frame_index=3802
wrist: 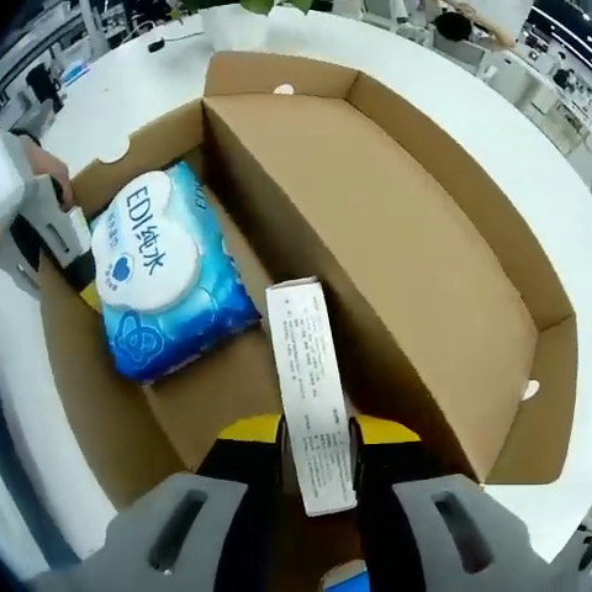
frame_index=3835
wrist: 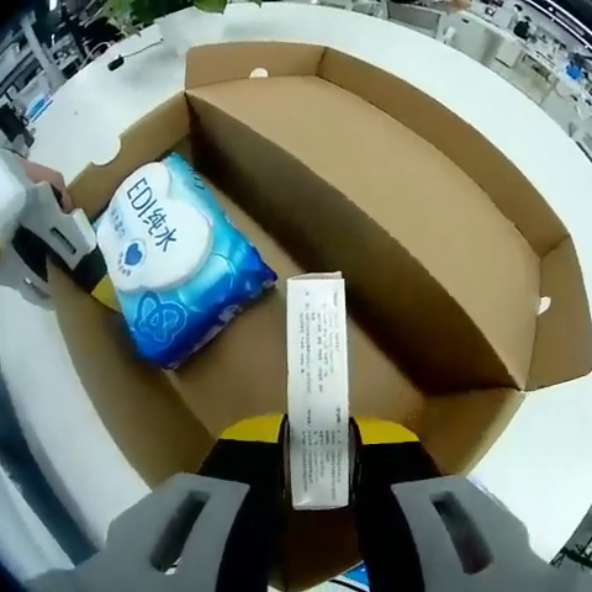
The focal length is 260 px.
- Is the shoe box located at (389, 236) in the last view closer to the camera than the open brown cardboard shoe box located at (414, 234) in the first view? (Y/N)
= Y
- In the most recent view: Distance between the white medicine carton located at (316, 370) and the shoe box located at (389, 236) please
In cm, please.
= 6.8
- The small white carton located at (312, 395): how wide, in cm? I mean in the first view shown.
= 2.9
